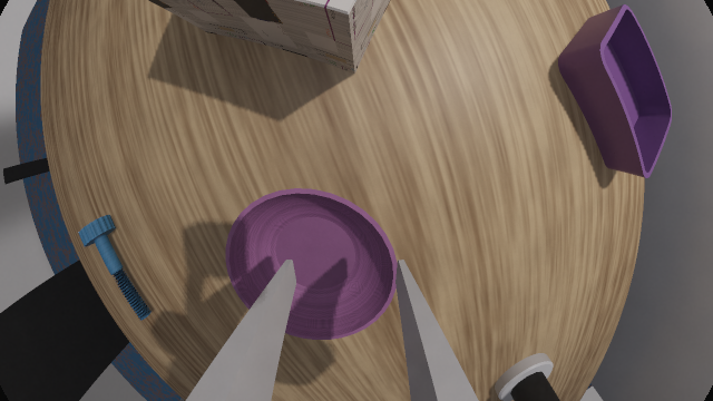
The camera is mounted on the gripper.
Prompt: What's the move from fingertips to the bin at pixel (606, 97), per gripper axis? Reply in plain English.
Response: In the end effector's own frame, reaching the bin takes a move of 203 mm right, 113 mm up and 36 mm forward.

Prompt: left shift needed to align gripper with the bowl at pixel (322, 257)?
Response: yes

Prompt: how much distance between gripper fingers and the bolt
Reply in plain English.
Response: The bolt sits 265 mm from the gripper's fingertips.

